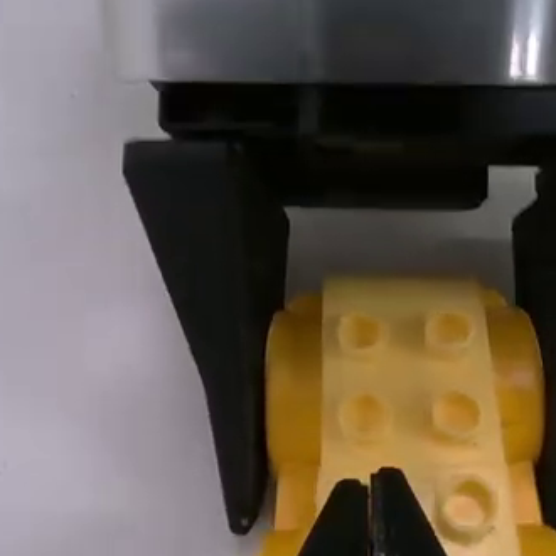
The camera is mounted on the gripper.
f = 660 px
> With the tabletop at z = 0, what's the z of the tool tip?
2.1 inches
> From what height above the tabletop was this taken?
5.9 inches
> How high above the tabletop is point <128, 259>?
0.0 inches
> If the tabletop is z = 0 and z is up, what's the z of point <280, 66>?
3.9 inches
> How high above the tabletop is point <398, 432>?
1.6 inches
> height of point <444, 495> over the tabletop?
1.6 inches
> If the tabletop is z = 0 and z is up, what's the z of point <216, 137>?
2.8 inches
